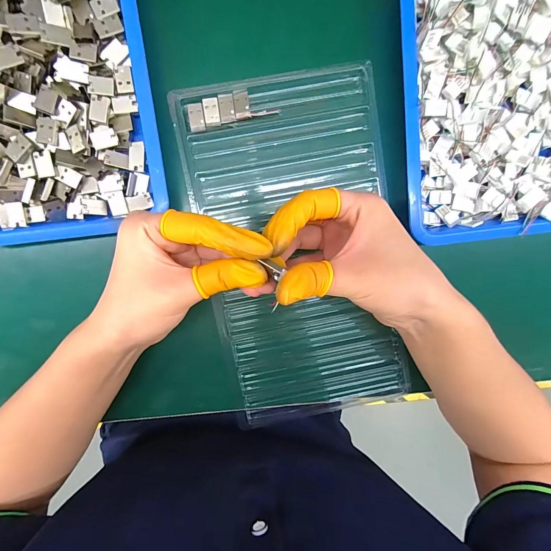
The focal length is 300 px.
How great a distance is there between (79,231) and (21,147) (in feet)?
0.21

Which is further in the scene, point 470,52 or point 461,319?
point 470,52

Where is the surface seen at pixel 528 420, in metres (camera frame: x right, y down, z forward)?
(0.204, 0.116, 0.244)

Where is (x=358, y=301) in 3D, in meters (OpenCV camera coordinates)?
(0.049, 0.016, 0.181)

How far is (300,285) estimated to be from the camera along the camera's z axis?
0.532 feet

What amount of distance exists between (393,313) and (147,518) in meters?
0.21

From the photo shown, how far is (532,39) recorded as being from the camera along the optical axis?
234 millimetres

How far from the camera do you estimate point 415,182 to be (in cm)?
24.1

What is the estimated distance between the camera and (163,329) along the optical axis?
18.2 cm

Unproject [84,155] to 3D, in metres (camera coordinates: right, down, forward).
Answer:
(-0.143, -0.090, 0.228)

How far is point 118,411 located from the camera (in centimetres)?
26.5

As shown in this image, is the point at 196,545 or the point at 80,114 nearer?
the point at 196,545

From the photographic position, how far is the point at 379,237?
0.598 ft

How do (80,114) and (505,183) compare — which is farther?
(505,183)

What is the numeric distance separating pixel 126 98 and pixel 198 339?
0.20 m

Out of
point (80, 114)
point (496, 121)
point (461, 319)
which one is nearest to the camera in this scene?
point (461, 319)

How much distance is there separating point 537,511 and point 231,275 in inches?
10.53

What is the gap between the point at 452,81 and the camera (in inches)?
9.35

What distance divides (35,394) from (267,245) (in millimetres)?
191

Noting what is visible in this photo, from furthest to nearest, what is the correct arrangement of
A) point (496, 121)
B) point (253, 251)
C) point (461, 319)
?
point (496, 121), point (461, 319), point (253, 251)

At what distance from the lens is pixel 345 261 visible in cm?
17.8

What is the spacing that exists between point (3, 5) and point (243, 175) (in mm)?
192

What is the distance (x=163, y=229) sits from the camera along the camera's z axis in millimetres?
171
